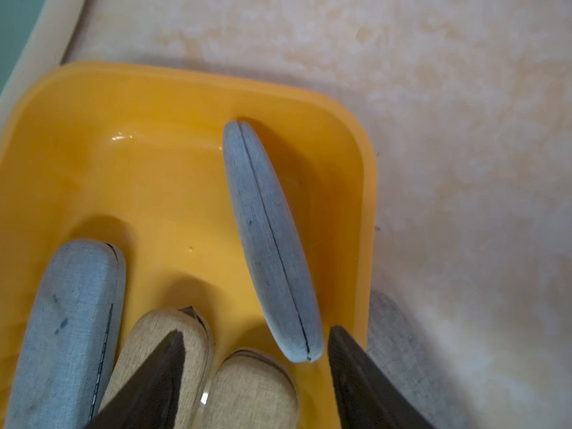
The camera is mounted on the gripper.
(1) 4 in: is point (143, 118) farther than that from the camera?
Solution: Yes.
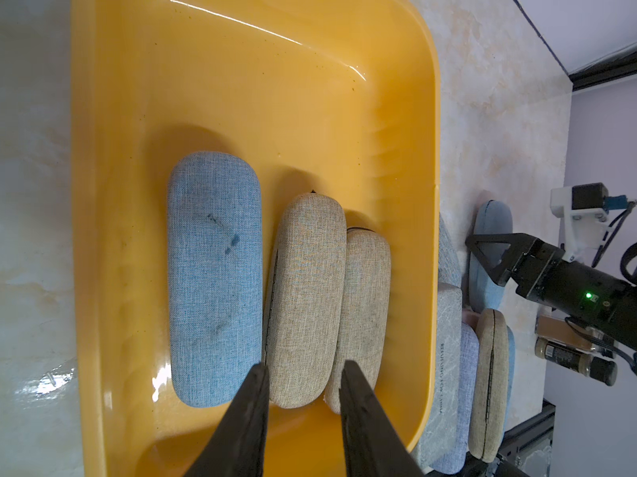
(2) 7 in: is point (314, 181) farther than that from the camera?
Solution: Yes.
